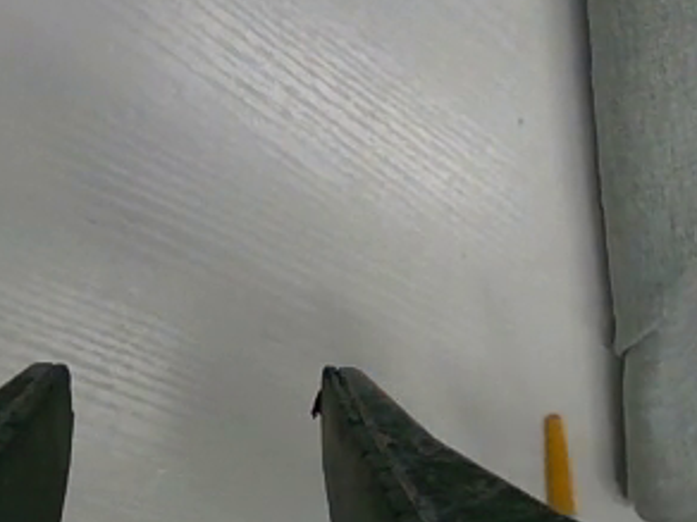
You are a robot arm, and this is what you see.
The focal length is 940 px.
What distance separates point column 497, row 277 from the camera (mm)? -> around 308 mm
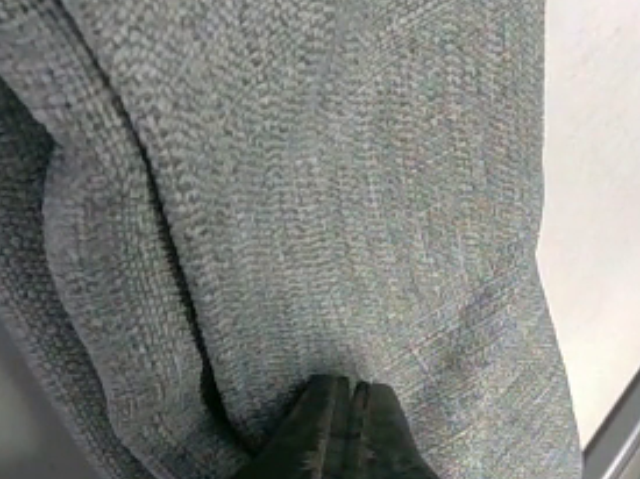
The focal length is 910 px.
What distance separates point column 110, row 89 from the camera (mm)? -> around 84 mm
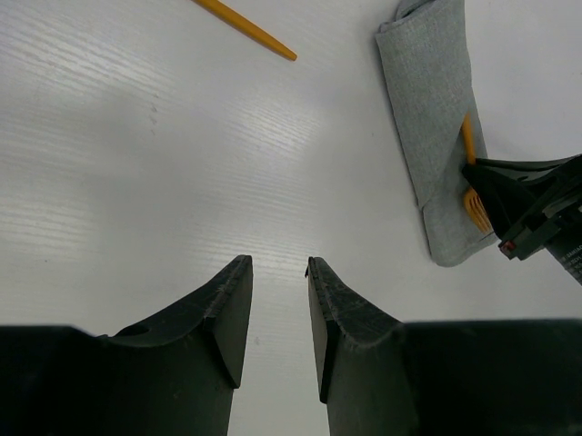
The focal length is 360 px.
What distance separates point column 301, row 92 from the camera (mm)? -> around 275 mm
